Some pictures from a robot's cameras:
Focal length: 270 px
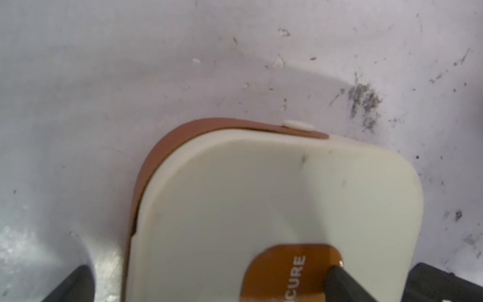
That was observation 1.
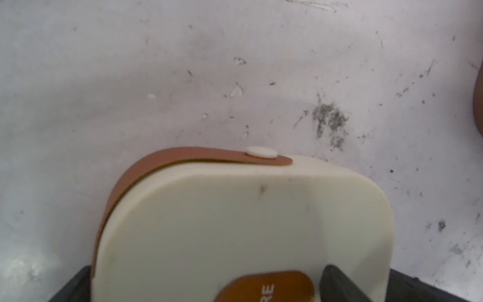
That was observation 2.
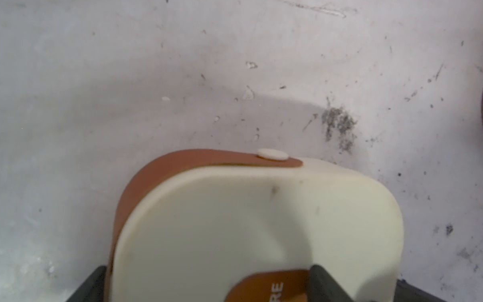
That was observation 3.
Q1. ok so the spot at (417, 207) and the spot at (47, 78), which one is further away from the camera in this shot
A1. the spot at (417, 207)

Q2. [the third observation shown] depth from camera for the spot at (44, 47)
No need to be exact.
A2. 8 cm

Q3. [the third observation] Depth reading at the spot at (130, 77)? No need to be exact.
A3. 9 cm

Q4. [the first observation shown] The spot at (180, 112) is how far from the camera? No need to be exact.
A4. 9 cm

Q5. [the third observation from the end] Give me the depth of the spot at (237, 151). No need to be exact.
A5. 8 cm

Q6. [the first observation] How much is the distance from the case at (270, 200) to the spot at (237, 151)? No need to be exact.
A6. 2 cm

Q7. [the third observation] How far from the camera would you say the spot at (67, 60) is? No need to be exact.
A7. 8 cm

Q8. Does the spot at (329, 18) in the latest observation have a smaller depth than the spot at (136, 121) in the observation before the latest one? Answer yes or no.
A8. no

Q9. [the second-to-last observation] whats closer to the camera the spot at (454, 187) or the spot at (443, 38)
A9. the spot at (443, 38)

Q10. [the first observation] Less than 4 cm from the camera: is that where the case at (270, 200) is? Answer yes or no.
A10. no

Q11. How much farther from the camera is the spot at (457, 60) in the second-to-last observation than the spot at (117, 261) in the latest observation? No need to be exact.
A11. 7 cm

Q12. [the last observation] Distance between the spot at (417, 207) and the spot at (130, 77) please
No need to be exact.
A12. 16 cm

